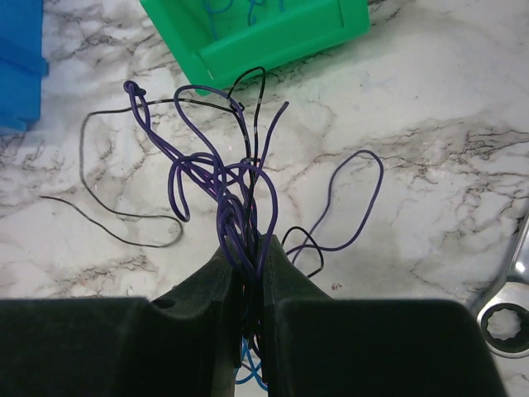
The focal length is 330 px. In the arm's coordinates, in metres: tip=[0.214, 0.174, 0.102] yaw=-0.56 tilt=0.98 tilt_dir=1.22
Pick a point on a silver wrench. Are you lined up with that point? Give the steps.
Silver wrench: pixel (507, 293)
Spot straight below the gripper: (295, 236)
Offset right in the image ≈ 0.128 m
Offset up in the image ≈ -0.033 m
Image right, in the arm's axes = (cos(yaw), sin(yaw)) = (cos(-0.56), sin(-0.56)) = (0.847, -0.531)
Image up, in the arm's axes = (-sin(yaw), cos(yaw)) = (0.531, 0.847)
Move = offset right × image right + offset up × image up = 0.128 × (0.847, -0.531) + (-0.033) × (0.531, 0.847) = (0.091, -0.096) m
Target = tip + move = (0.214, 0.174) + (0.091, -0.096) = (0.305, 0.078) m
Length of the move = √(0.091² + (-0.096)²) = 0.132 m
Lined up (within 0.02 m)? 0.132 ≥ 0.02, so no
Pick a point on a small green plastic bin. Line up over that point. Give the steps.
Small green plastic bin: pixel (216, 47)
Spot straight below the gripper: (295, 236)
Offset right in the image ≈ -0.038 m
Offset up in the image ≈ 0.120 m
Image right, in the arm's axes = (cos(yaw), sin(yaw)) = (cos(-0.56), sin(-0.56)) = (0.847, -0.531)
Image up, in the arm's axes = (-sin(yaw), cos(yaw)) = (0.531, 0.847)
Move = offset right × image right + offset up × image up = -0.038 × (0.847, -0.531) + 0.120 × (0.531, 0.847) = (0.032, 0.122) m
Target = tip + move = (0.214, 0.174) + (0.032, 0.122) = (0.246, 0.296) m
Length of the move = √(0.032² + 0.122²) = 0.126 m
Lined up before the move (within 0.02 m)? 0.126 ≥ 0.02, so no
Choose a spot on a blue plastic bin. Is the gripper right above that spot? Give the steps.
Blue plastic bin: pixel (22, 64)
Spot straight below the gripper: (295, 236)
Offset right in the image ≈ -0.229 m
Offset up in the image ≈ 0.149 m
Image right, in the arm's axes = (cos(yaw), sin(yaw)) = (cos(-0.56), sin(-0.56)) = (0.847, -0.531)
Image up, in the arm's axes = (-sin(yaw), cos(yaw)) = (0.531, 0.847)
Move = offset right × image right + offset up × image up = -0.229 × (0.847, -0.531) + 0.149 × (0.531, 0.847) = (-0.115, 0.248) m
Target = tip + move = (0.214, 0.174) + (-0.115, 0.248) = (0.099, 0.422) m
Length of the move = √((-0.115)² + 0.248²) = 0.273 m
Lined up (within 0.02 m)? 0.273 ≥ 0.02, so no
